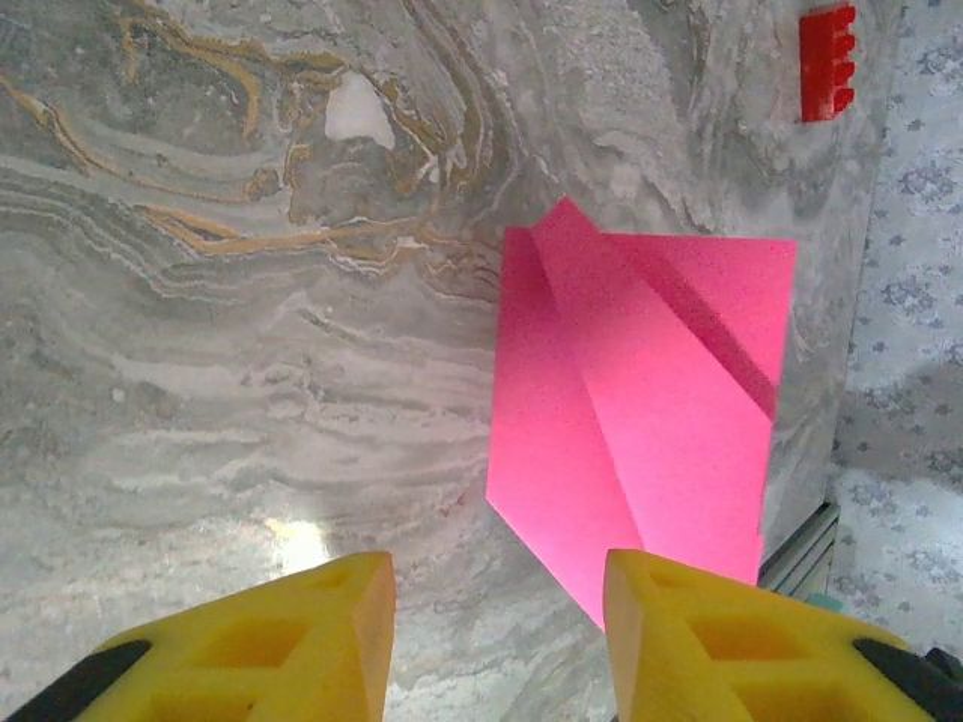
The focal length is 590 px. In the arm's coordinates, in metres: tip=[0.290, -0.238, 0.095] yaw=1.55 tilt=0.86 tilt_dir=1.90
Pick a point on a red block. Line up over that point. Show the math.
Red block: pixel (829, 62)
Spot straight below the gripper: (255, 460)
Offset right in the image ≈ 0.371 m
Offset up in the image ≈ 0.169 m
Image right, in the arm's axes = (cos(yaw), sin(yaw)) = (cos(1.55), sin(1.55)) = (0.021, 1.000)
Image up, in the arm's axes = (-sin(yaw), cos(yaw)) = (-1.000, 0.021)
Move = offset right * image right + offset up * image up = 0.371 * (0.021, 1.000) + 0.169 * (-1.000, 0.021) = (-0.161, 0.375) m
Goal = tip + move = (0.290, -0.238) + (-0.161, 0.375) = (0.129, 0.137) m
Length of the move = sqrt((-0.161)^2 + 0.375^2) = 0.408 m
Lined up to begin with (within 0.02 m)? 0.408 >= 0.02, so no
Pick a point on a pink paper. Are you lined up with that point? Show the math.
Pink paper: pixel (649, 406)
Spot straight below the gripper: (255, 460)
Offset right in the image ≈ 0.102 m
Offset up in the image ≈ 0.003 m
Image right, in the arm's axes = (cos(yaw), sin(yaw)) = (cos(1.55), sin(1.55)) = (0.021, 1.000)
Image up, in the arm's axes = (-sin(yaw), cos(yaw)) = (-1.000, 0.021)
Move = offset right * image right + offset up * image up = 0.102 * (0.021, 1.000) + 0.003 * (-1.000, 0.021) = (-0.001, 0.102) m
Goal = tip + move = (0.290, -0.238) + (-0.001, 0.102) = (0.289, -0.136) m
Length of the move = sqrt((-0.001)^2 + 0.102^2) = 0.102 m
Lined up (within 0.02 m)? 0.102 >= 0.02, so no
